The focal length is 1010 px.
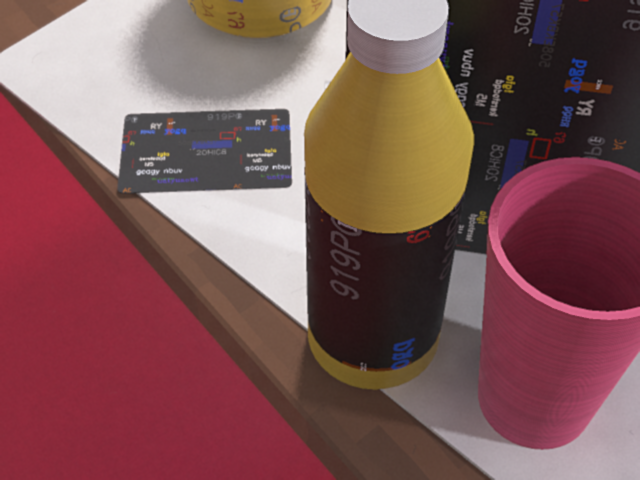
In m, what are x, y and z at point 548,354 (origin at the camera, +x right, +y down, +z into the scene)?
(0.078, 0.039, 0.342)

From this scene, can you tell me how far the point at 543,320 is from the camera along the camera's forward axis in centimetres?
32.7

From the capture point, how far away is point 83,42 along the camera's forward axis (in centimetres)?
56.1

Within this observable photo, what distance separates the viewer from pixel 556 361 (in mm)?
344

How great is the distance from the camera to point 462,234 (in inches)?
18.18

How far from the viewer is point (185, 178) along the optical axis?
49.9cm

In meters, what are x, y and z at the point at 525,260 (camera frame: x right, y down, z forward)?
(0.079, 0.008, 0.388)

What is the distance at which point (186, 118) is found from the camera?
52.4 centimetres

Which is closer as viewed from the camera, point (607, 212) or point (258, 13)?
point (607, 212)

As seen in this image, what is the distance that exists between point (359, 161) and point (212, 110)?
0.722 ft

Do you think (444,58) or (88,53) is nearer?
(444,58)

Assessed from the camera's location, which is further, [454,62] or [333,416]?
[333,416]

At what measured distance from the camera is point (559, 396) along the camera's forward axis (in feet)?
1.200

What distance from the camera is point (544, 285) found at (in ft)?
1.322

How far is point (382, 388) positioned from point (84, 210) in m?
1.246

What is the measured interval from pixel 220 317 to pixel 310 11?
19.4 cm

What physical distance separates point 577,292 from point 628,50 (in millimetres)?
98

